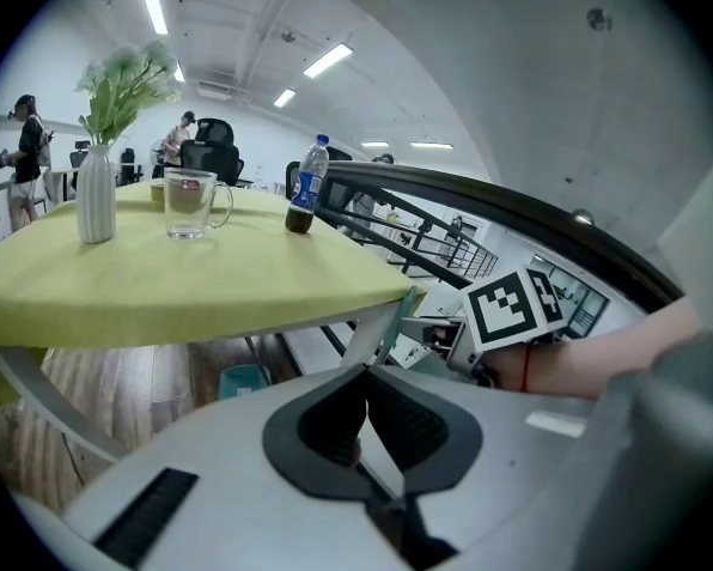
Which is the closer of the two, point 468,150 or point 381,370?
point 381,370

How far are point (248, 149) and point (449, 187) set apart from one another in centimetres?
582.7

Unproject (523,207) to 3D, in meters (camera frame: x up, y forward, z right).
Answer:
(0.153, 0.264, 0.335)

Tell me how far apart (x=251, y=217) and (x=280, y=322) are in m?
0.366

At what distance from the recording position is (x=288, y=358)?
0.925 meters

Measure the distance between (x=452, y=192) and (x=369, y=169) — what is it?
33.3 cm

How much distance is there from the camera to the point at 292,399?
0.072m

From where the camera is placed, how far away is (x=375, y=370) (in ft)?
0.329

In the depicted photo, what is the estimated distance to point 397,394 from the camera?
0.079 metres

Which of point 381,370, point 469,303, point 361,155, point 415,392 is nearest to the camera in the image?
point 415,392

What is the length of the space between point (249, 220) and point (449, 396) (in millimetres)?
467

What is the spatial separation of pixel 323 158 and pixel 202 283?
1.170ft

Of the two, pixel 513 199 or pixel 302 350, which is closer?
pixel 513 199

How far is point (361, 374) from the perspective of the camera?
9.9 centimetres

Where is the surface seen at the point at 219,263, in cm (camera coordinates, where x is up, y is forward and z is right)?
(2.5, 19.2, -16.8)

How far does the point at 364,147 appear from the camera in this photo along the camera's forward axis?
5.204 meters

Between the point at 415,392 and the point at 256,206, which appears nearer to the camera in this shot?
the point at 415,392

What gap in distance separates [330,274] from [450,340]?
0.612 feet

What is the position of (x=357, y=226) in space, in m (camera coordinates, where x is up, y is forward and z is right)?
(0.224, 0.666, 0.002)

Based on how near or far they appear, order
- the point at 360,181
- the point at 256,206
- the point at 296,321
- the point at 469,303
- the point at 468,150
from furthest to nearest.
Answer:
the point at 468,150 → the point at 360,181 → the point at 256,206 → the point at 296,321 → the point at 469,303

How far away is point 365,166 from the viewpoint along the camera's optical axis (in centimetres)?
59.0

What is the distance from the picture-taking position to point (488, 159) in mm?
1931

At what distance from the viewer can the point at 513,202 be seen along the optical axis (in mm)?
278
